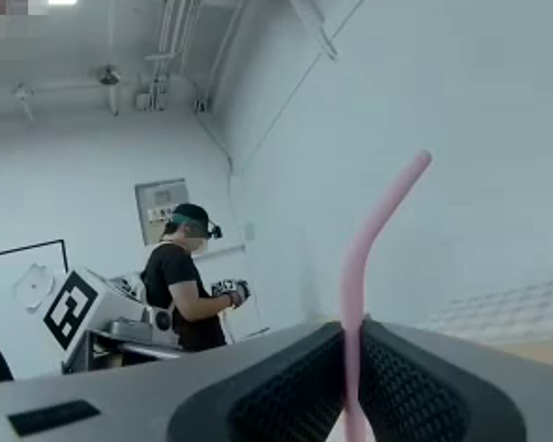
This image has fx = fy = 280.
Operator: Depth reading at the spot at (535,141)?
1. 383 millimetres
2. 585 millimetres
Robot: 2
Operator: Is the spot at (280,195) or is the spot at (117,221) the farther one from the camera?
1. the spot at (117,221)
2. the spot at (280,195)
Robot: 1
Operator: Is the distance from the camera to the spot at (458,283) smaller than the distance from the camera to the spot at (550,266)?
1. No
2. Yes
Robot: 1
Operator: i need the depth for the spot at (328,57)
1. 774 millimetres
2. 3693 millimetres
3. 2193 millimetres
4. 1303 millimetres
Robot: 4
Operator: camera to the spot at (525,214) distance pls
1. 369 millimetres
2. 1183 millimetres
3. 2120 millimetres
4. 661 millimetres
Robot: 4
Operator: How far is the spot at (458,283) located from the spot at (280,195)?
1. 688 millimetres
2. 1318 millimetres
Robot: 2
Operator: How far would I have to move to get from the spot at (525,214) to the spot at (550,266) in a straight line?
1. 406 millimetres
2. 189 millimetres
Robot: 2
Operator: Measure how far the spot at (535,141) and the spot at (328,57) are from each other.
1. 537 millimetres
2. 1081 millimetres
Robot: 2
